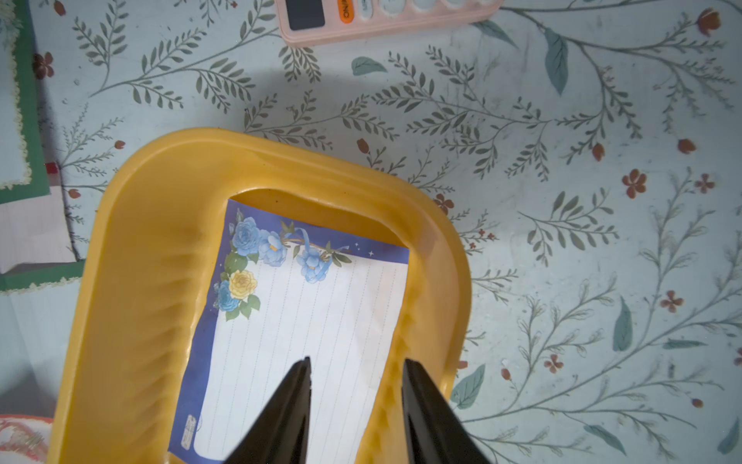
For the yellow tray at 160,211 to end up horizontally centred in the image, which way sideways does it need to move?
Right
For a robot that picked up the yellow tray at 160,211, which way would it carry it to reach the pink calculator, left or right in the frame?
Right
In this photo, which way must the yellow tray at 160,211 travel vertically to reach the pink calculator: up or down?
Up
